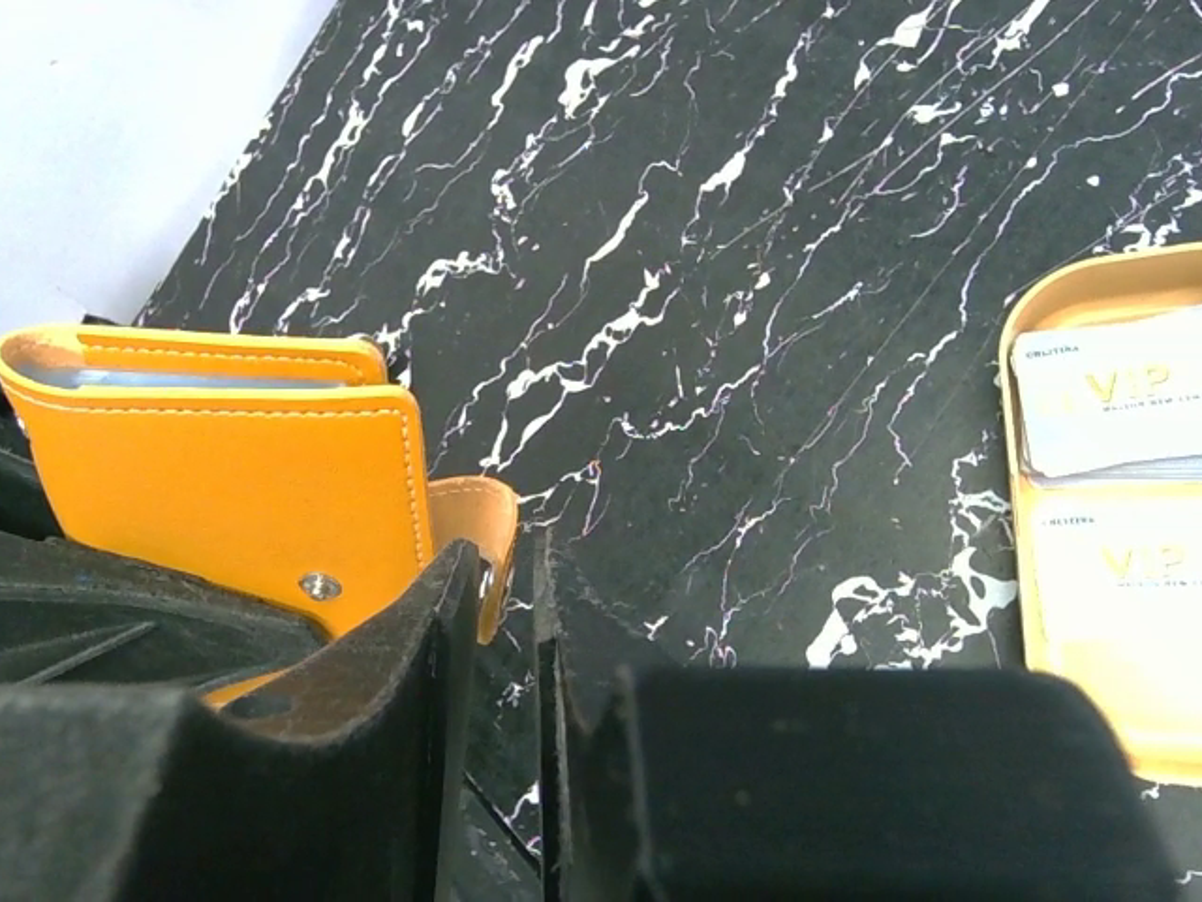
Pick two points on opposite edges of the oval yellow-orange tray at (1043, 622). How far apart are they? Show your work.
Physical span ~ 19.1 cm
Edge pixels: (1168, 248), (1168, 784)
Span in the image = 784 - 248 = 536 px
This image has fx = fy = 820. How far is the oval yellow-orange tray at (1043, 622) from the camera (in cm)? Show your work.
Depth = focal length * physical span / span in the image = 820 * 19.1 / 536 = 29.2 cm
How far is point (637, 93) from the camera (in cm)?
47.9
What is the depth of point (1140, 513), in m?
0.32
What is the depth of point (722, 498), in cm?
40.5
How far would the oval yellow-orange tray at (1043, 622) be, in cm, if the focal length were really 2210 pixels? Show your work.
Depth = focal length * physical span / span in the image = 2210 * 19.1 / 536 = 78.8 cm
